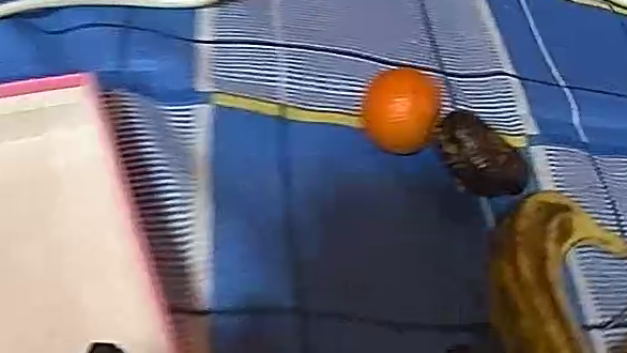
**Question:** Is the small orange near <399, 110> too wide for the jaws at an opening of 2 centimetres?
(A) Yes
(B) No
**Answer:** (A) Yes

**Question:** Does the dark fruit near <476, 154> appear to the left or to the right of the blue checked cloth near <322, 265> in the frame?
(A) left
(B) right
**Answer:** (B) right

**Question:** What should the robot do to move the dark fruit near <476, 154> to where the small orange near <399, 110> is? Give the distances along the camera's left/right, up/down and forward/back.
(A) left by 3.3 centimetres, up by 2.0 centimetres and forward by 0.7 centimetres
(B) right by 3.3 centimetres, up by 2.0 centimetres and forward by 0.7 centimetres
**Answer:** (A) left by 3.3 centimetres, up by 2.0 centimetres and forward by 0.7 centimetres

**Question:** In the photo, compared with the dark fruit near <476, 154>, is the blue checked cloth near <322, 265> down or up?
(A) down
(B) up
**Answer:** (A) down

